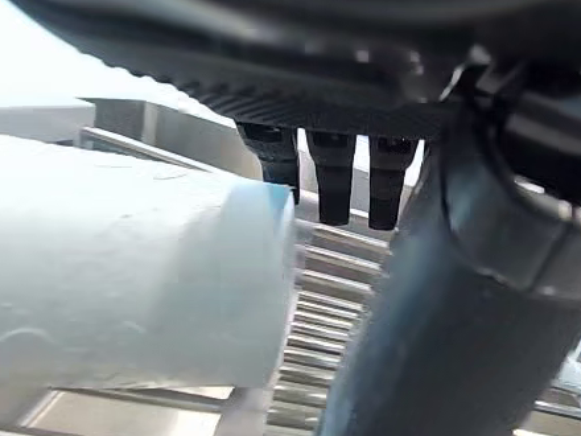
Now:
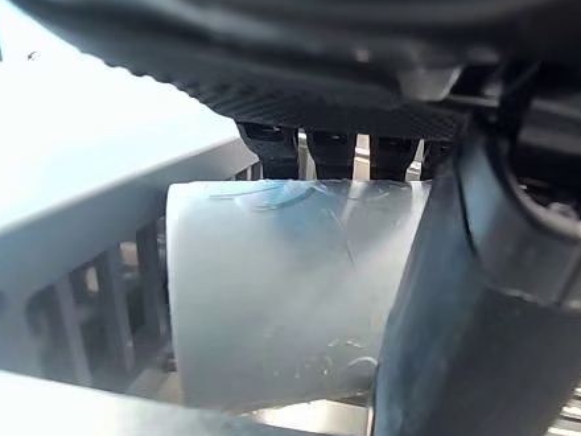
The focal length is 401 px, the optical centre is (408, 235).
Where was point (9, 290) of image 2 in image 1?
out of view
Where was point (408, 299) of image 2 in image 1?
moved
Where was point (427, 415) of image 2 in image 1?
on the gripper
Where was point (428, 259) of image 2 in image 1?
moved
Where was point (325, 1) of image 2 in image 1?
on the gripper
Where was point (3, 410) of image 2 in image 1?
out of view
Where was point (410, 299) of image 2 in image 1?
moved
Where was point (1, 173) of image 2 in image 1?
out of view
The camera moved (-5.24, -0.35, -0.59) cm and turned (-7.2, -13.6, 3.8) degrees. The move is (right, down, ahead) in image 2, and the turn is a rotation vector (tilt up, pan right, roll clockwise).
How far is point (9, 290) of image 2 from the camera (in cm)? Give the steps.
In image 1: out of view, so can't triangulate
Depth ≈ 10.0 cm
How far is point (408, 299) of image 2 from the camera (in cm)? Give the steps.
In image 1: it moved, so can't triangulate
Depth ≈ 6.7 cm
